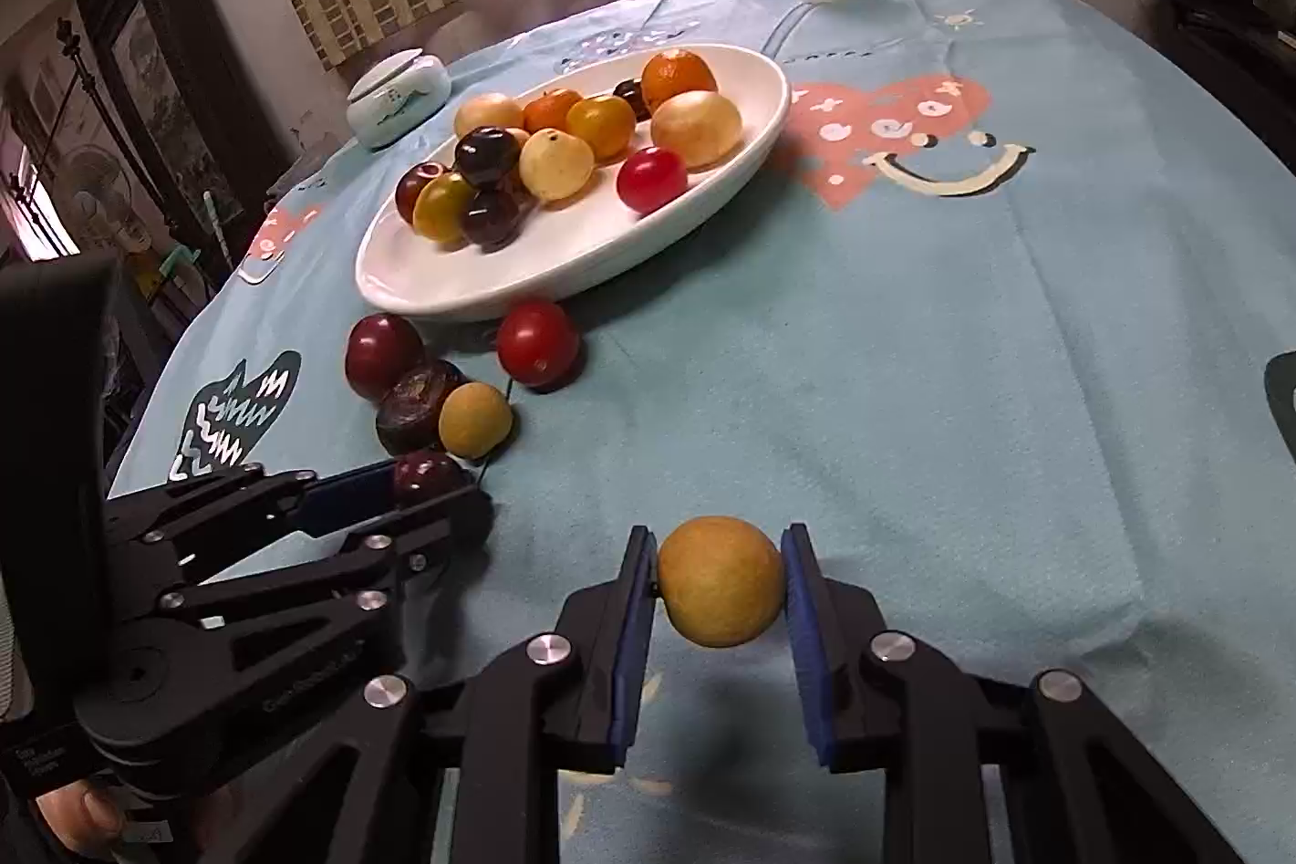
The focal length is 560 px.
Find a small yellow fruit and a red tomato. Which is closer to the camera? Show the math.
Small yellow fruit: pixel (721, 577), depth ≈ 10.3 cm
Red tomato: pixel (539, 342), depth ≈ 19.2 cm
Compare the depths: 10.3 < 19.2
Closer: small yellow fruit
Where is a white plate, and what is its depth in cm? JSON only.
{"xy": [392, 275], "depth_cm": 26.9}
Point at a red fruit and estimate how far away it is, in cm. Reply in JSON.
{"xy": [382, 346], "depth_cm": 20.7}
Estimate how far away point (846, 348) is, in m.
0.180
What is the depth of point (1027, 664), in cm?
10.6
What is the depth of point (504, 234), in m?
0.264
